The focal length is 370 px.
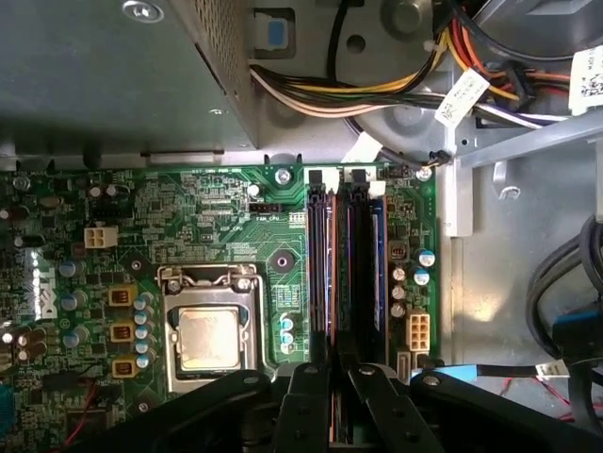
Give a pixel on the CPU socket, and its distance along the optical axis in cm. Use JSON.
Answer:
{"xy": [209, 326], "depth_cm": 18.8}

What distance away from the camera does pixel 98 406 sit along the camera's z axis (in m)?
0.193

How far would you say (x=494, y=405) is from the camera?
0.091m

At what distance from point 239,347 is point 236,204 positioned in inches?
2.87

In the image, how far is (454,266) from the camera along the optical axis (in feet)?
0.687

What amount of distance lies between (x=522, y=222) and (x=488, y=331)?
0.215 ft

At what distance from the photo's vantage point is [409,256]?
187mm

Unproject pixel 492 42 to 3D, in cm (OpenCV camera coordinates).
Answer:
(6.1, -6.0, 11.7)

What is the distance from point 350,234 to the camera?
0.576 feet

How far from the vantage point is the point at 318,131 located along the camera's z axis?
19.8 cm

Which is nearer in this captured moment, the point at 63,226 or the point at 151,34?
the point at 151,34

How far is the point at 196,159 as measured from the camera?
0.192 m

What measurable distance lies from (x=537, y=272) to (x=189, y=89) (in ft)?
0.671

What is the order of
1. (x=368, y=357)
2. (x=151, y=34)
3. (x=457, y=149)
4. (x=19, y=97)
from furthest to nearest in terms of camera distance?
1. (x=457, y=149)
2. (x=368, y=357)
3. (x=19, y=97)
4. (x=151, y=34)

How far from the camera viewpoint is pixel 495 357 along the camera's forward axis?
214 mm

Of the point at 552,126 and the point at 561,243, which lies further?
the point at 561,243

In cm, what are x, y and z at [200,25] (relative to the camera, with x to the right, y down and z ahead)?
(-2.1, -4.3, 7.7)

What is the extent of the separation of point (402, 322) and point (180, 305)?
11.2 centimetres
